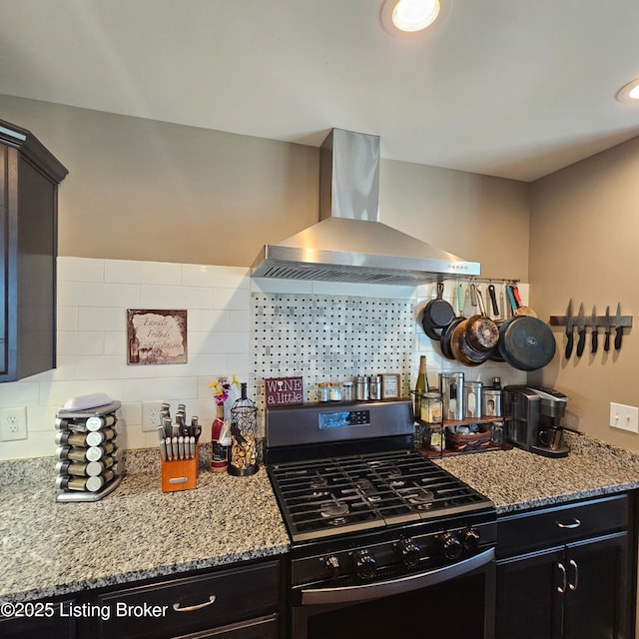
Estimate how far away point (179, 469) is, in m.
1.354
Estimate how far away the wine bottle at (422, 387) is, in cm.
189.0
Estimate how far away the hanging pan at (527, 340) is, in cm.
189.9
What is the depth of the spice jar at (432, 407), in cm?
178.7
